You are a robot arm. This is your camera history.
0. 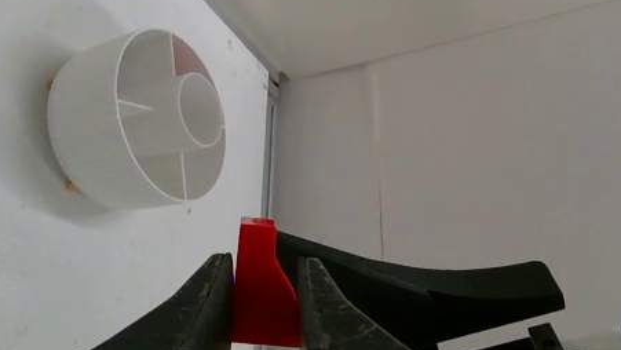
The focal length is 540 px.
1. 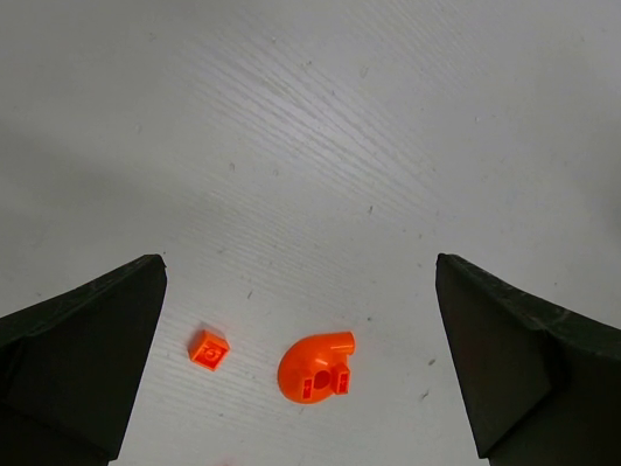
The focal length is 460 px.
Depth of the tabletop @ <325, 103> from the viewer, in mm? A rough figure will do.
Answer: 250 mm
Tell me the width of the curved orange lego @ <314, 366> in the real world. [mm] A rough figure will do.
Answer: 44 mm
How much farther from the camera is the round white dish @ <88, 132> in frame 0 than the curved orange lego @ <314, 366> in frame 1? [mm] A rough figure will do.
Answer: 134 mm
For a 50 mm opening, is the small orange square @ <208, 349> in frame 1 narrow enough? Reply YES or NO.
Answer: YES
